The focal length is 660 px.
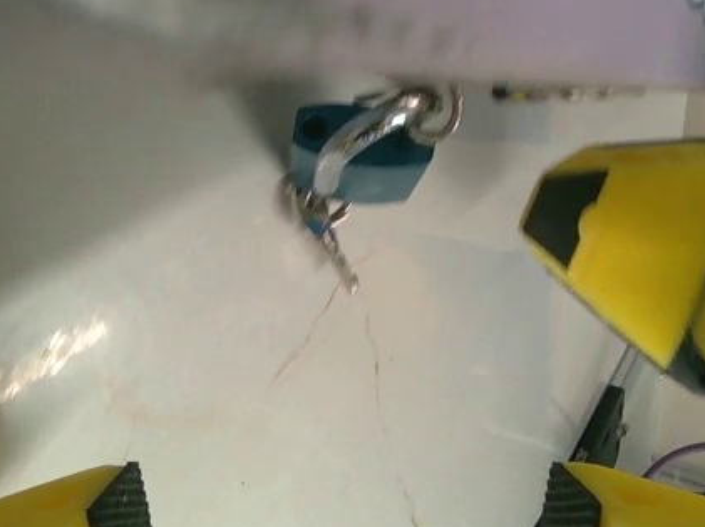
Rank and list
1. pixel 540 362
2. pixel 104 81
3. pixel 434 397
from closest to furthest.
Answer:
pixel 104 81
pixel 434 397
pixel 540 362

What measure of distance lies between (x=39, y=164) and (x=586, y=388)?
382 millimetres

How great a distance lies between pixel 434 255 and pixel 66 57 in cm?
13.0

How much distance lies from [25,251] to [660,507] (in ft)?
0.290

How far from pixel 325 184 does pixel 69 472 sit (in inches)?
2.58

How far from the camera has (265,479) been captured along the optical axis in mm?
150

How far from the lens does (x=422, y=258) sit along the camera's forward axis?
194 mm

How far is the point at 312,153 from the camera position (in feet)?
0.391

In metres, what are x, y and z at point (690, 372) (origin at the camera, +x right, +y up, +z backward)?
(0.081, -0.026, -0.160)

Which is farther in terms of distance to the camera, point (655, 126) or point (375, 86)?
point (655, 126)

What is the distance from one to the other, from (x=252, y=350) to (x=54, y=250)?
5.2 centimetres

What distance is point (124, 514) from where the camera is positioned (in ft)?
0.278

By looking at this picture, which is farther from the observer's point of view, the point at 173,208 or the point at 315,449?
the point at 315,449

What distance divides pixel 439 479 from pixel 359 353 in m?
0.087

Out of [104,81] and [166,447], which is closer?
[104,81]

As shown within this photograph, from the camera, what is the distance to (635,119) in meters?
0.381

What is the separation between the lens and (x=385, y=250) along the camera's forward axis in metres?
0.176

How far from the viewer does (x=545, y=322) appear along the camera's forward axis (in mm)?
309

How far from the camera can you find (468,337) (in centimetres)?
23.4

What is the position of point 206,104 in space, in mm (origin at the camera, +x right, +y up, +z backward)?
(-26, 28, -114)

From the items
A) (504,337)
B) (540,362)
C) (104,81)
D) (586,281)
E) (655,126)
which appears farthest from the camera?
(655,126)

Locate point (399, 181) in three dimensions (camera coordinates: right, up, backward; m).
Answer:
(0.009, 0.016, -0.128)

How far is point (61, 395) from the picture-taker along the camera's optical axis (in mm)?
101
